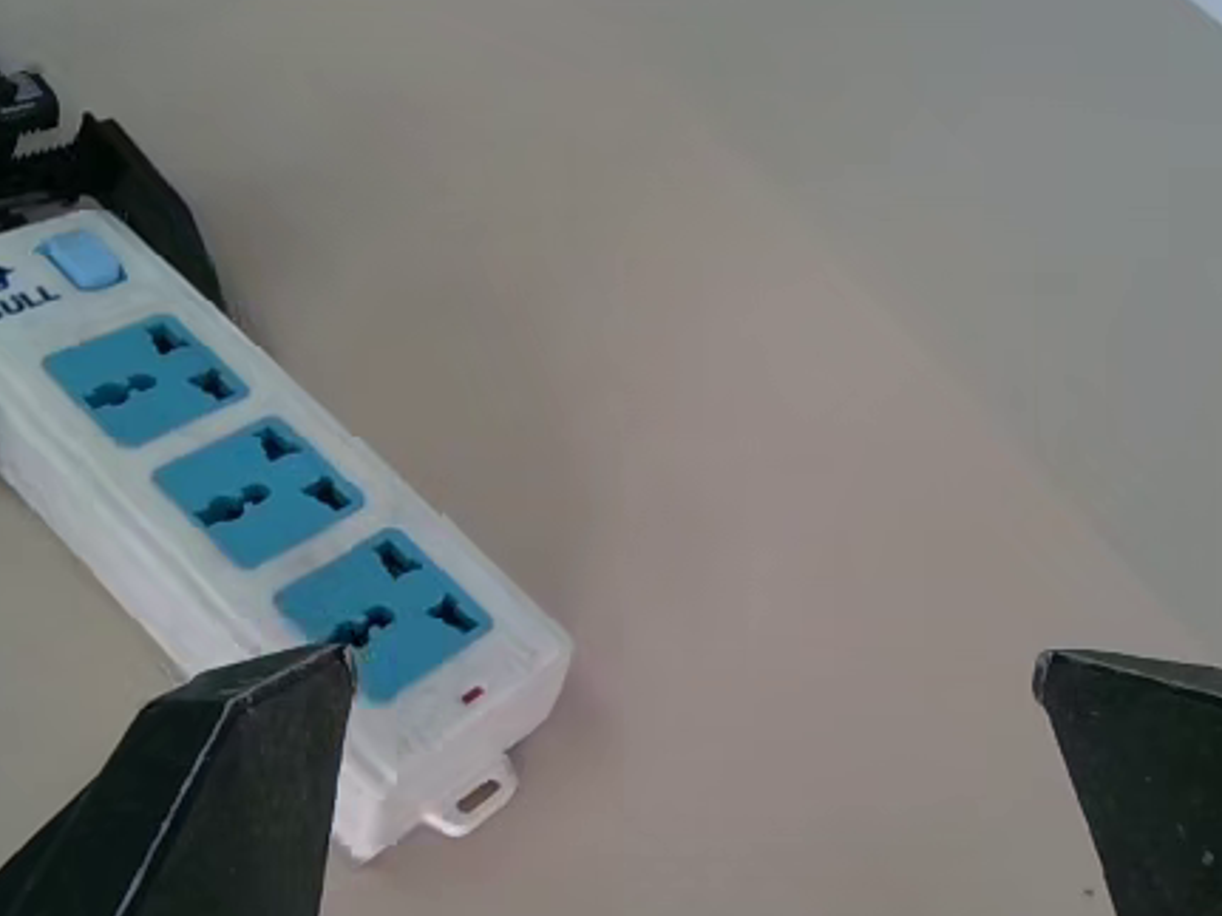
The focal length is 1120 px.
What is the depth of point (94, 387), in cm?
23.6
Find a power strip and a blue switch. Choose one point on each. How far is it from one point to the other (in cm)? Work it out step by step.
Power strip: at (236, 517), depth ≈ 23.0 cm
Blue switch: at (77, 253), depth ≈ 25.8 cm
Gap in the image plane ≈ 7.9 cm
Depth gap = 25.8 − 23.0 = 2.8 cm
Distance = √(gap in the image plane² + depth gap²) = √(7.9² + 2.8²) = 8.4 cm
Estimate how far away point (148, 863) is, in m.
0.06
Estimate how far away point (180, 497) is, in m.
0.22
